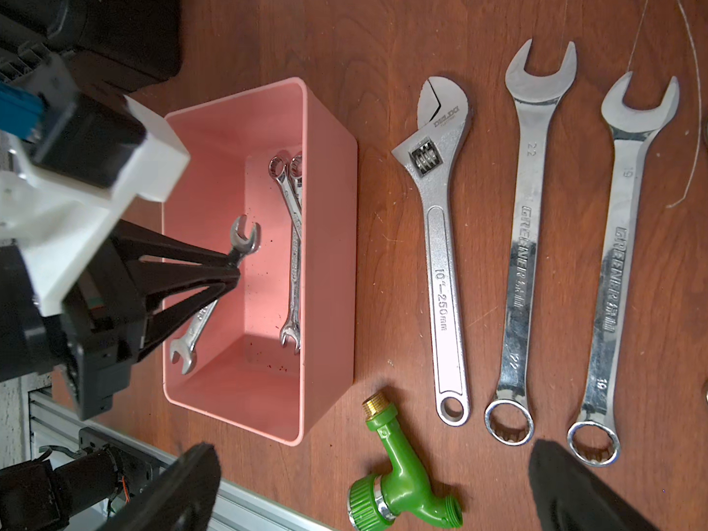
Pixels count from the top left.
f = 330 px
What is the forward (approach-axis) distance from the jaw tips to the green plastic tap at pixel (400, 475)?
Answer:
102 millimeters
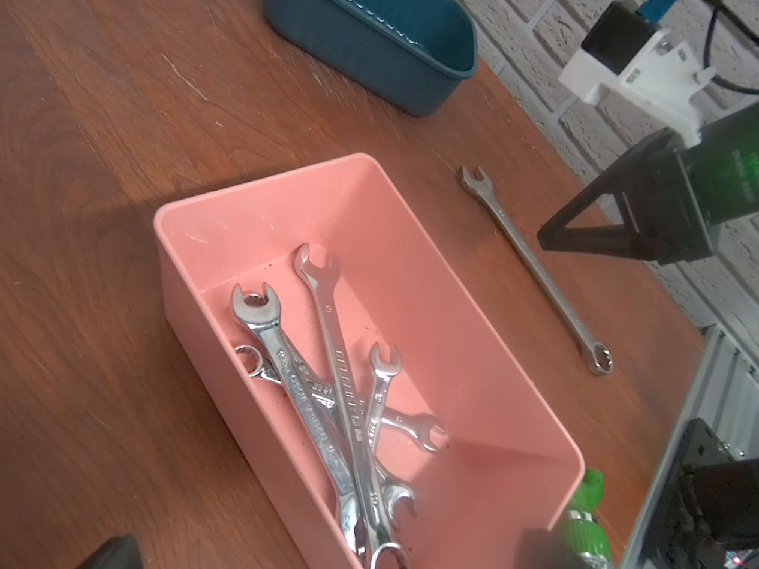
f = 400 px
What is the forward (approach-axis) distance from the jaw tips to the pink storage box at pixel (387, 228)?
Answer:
218 millimeters
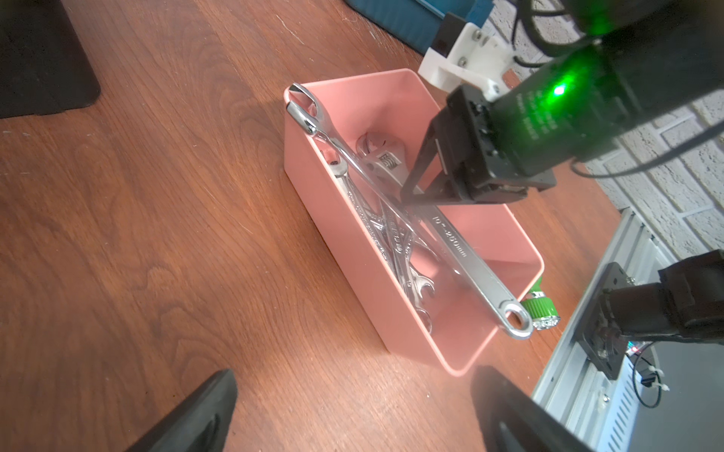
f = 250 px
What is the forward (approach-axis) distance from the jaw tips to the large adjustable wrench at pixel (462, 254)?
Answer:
118 millimeters
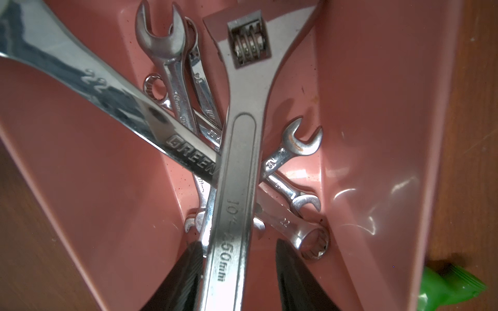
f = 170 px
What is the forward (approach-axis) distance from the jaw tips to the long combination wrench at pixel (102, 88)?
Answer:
15 millimeters
